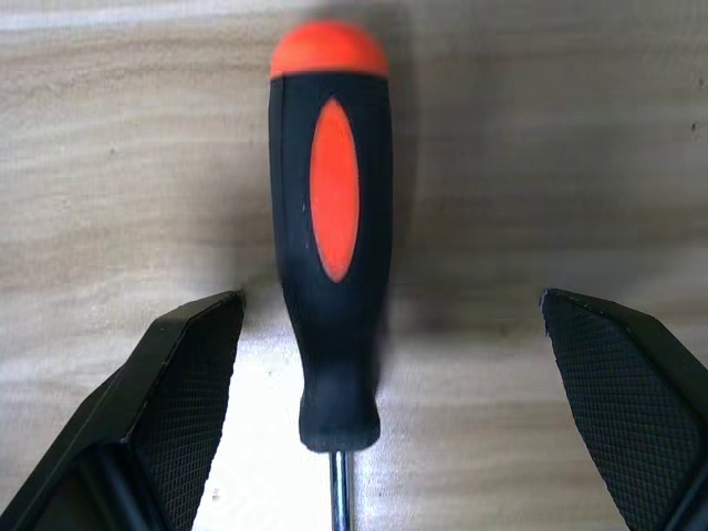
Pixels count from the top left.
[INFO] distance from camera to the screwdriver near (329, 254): 8.6 cm
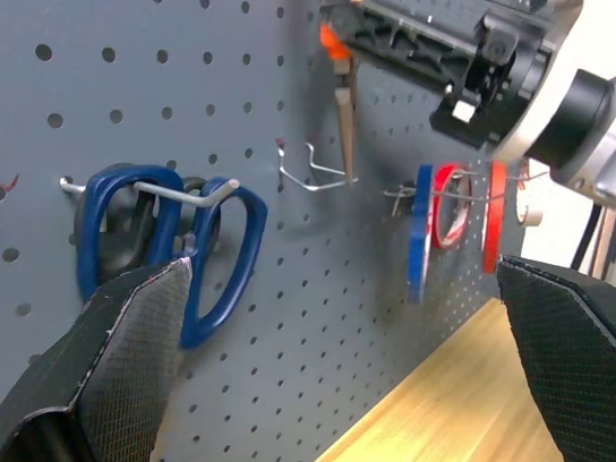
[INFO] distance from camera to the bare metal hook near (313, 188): 29.0 cm
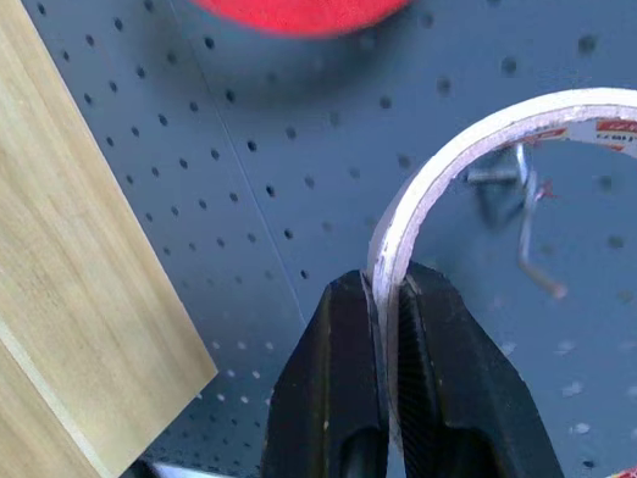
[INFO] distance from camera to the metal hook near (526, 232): 19.8 cm
